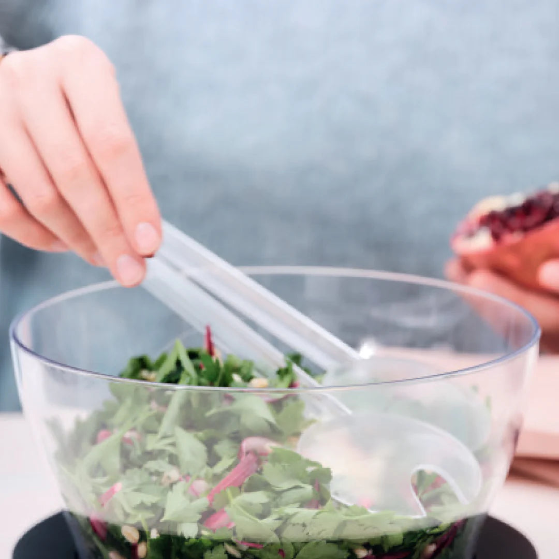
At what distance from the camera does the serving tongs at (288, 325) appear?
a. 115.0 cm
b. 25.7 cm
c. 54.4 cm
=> c
